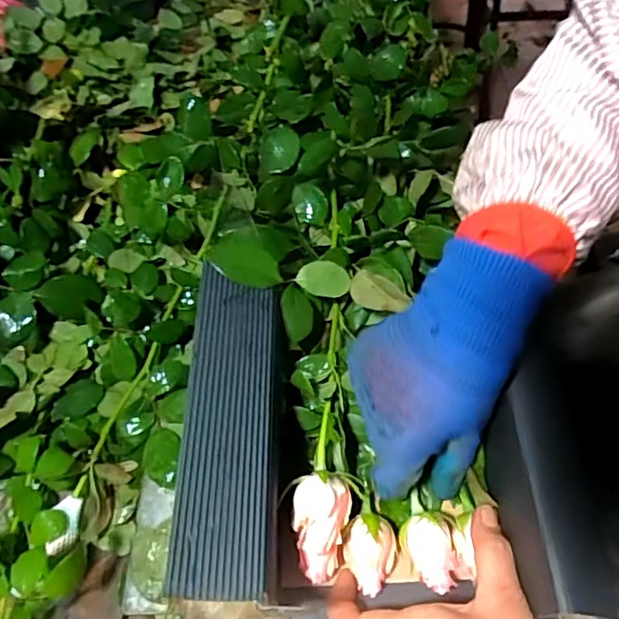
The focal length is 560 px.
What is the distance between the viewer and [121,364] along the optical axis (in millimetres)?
528

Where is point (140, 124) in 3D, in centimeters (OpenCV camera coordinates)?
(-21.7, -24.1, 76.6)

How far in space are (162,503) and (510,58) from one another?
0.685m

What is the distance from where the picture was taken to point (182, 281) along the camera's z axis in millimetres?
553

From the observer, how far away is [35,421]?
1.654ft

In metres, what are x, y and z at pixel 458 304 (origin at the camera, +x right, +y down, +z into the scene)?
(0.085, -0.002, 0.313)

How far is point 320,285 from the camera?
1.336 ft

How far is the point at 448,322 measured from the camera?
1.024 ft

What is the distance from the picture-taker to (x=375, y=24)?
66.4 centimetres

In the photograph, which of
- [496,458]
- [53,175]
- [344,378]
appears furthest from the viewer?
[53,175]

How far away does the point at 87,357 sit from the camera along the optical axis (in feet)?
1.841

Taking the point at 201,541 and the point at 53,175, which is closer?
the point at 201,541

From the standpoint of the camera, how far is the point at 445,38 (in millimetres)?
2015

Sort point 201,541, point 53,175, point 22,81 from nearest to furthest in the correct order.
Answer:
point 201,541 → point 53,175 → point 22,81

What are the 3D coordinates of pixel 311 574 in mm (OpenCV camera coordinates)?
(3, 164, 341)

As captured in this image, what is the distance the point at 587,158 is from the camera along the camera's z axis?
1.086ft

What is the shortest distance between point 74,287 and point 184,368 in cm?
13.4

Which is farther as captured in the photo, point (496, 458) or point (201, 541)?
point (496, 458)

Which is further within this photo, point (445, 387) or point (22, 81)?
point (22, 81)

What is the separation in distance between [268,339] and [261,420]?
0.185 ft

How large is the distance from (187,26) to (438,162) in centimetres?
54.7

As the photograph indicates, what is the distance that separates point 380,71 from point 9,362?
1.506 ft

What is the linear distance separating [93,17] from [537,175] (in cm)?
80.5
